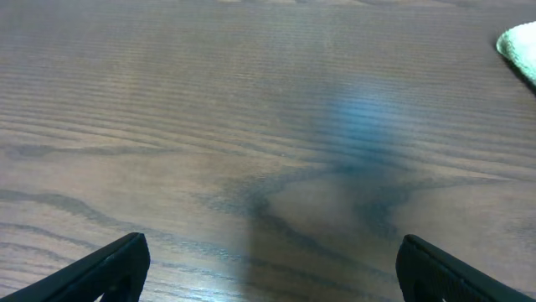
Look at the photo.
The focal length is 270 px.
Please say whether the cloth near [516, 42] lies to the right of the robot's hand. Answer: Yes
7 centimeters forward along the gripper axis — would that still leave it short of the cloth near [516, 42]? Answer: Yes
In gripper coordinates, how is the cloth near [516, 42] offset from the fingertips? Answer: Right by 20.9 centimeters / up by 5.5 centimeters / forward by 17.6 centimeters
